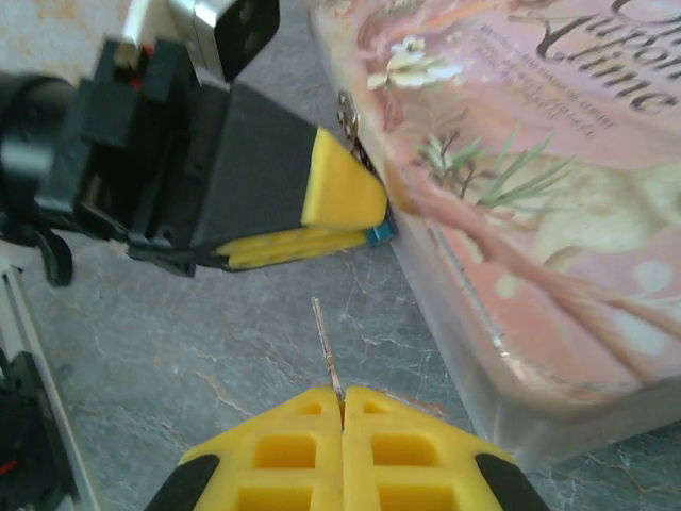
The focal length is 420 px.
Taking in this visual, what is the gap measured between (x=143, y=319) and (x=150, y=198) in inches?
10.80

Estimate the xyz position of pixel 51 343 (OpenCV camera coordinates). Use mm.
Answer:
(-307, 95, 431)

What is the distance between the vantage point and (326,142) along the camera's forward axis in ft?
0.474

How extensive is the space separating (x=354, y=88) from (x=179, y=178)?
0.071m

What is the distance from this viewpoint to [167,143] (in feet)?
0.464

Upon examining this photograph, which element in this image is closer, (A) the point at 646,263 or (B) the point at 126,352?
(A) the point at 646,263

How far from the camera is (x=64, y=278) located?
0.536 feet

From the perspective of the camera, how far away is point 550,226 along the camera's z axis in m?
0.100

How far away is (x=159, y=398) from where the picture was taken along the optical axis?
31.4 cm

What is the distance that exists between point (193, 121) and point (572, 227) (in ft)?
0.403

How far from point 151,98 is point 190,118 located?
18 mm

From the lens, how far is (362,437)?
70 millimetres

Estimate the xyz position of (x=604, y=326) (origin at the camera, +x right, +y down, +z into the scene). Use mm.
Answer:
(54, 15, 85)

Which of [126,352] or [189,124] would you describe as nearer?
[189,124]

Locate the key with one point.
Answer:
(325, 341)

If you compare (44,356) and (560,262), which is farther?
(44,356)

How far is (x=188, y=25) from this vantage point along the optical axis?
0.538 feet

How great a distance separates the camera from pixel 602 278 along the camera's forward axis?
9.0cm
